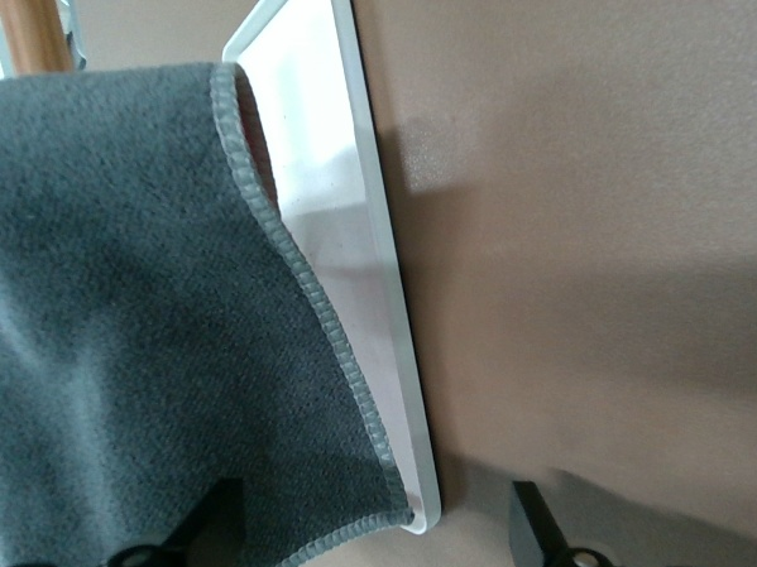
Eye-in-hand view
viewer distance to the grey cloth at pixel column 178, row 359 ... 154 millimetres
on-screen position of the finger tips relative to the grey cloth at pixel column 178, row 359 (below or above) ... Below
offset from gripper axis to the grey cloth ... Left: 62 millimetres, then up: 47 millimetres
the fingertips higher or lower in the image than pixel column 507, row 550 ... Higher
